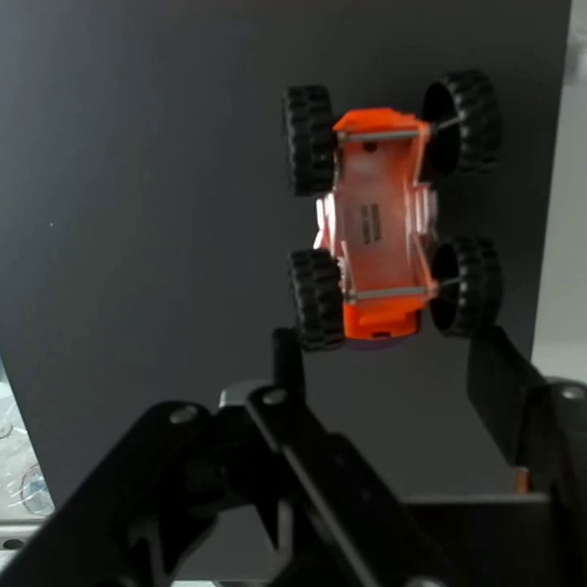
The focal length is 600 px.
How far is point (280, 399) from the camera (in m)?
0.123
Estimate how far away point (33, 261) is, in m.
0.215
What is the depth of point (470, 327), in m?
0.149
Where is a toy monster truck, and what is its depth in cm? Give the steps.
Location: (376, 270)
Edge pixels: (392, 109), (400, 337)
Apparent size = sqrt((400 - 392)^2 + (337 - 109)^2) = 228 px
Real size: about 5.8 cm
Distance from the camera = focal length * real size / apparent size = 600 * 5.8 / 228 = 15.3 cm
